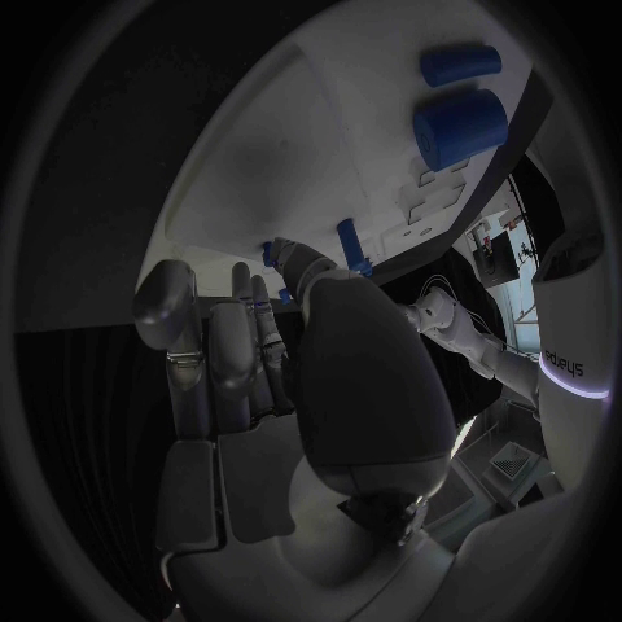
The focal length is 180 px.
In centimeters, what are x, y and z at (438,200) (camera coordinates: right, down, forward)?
(13.9, -9.3, 13.8)

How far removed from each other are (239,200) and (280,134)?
3.9 centimetres

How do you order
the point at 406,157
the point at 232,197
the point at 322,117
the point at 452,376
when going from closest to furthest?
1. the point at 322,117
2. the point at 232,197
3. the point at 406,157
4. the point at 452,376

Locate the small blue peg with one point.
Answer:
(267, 246)

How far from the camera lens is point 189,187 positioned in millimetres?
66

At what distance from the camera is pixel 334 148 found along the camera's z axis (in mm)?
77

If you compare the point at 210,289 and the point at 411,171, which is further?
the point at 210,289

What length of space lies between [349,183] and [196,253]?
0.131 meters

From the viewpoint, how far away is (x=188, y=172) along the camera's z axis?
6.9cm

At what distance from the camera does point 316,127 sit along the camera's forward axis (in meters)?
0.064

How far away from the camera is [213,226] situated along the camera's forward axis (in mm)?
96

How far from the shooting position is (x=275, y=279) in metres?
0.256

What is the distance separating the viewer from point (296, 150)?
73 mm

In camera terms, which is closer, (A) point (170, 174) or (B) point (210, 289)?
(A) point (170, 174)

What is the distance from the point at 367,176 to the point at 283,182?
2.96 inches

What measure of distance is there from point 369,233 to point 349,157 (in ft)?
0.478

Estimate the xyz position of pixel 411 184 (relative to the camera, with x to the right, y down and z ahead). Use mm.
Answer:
(101, -97, 134)

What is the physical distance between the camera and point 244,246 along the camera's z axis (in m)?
0.130
